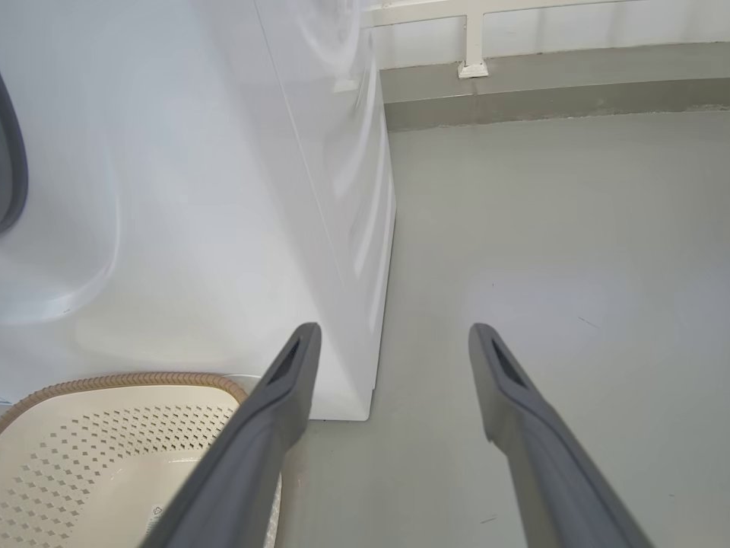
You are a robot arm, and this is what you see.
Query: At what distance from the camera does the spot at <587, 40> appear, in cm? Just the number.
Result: 94
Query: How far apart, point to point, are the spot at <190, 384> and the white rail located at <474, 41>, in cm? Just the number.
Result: 90
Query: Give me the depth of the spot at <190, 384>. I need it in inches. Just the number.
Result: 14
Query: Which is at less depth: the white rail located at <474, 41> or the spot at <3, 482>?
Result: spot at <3, 482>
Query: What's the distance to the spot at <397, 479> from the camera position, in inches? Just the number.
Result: 15
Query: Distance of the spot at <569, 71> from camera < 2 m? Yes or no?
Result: Yes.
